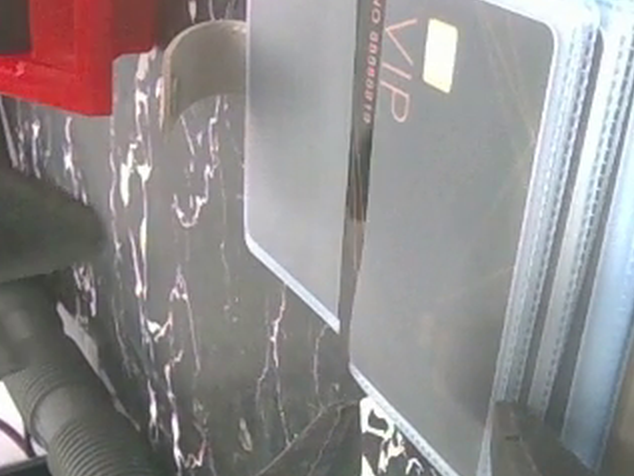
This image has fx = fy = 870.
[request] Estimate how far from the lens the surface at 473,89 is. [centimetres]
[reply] Estimated at 14.7 cm.
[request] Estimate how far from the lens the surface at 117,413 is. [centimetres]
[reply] Estimated at 46.3 cm.
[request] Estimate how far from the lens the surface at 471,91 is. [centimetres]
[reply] Estimated at 14.8 cm.
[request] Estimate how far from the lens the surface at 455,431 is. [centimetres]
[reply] Estimated at 16.7 cm.
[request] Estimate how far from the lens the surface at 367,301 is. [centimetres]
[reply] Estimated at 19.2 cm.
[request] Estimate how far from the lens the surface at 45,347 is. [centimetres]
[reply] Estimated at 51.6 cm.
